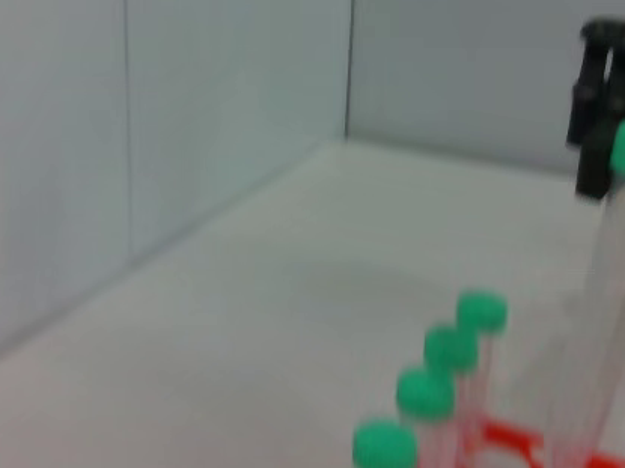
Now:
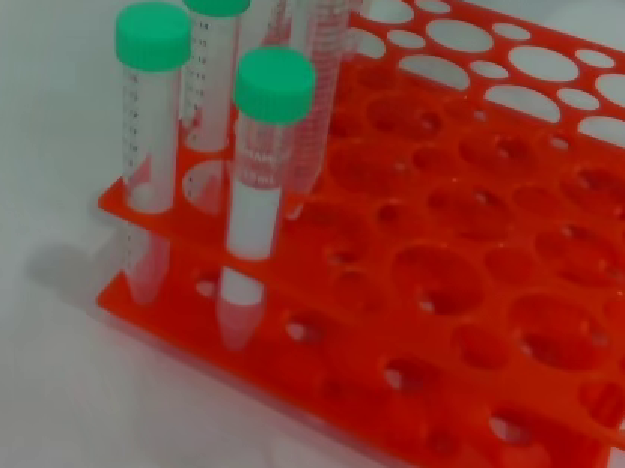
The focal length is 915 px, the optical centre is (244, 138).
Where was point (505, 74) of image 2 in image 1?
out of view
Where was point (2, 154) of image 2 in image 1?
out of view
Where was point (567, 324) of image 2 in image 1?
out of view
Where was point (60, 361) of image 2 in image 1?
out of view
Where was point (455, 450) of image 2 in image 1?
out of view
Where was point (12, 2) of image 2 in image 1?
out of view
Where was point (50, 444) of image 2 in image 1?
out of view
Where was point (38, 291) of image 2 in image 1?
out of view
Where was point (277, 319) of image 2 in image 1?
out of view
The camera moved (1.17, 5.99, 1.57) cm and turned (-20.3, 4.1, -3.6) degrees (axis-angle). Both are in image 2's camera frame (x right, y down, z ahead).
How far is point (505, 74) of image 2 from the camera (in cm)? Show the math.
Match in image 1: out of view, so can't triangulate
Estimated depth ≈ 39.4 cm
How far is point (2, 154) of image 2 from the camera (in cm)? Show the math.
Match in image 1: out of view, so can't triangulate
Estimated depth ≈ 37.1 cm
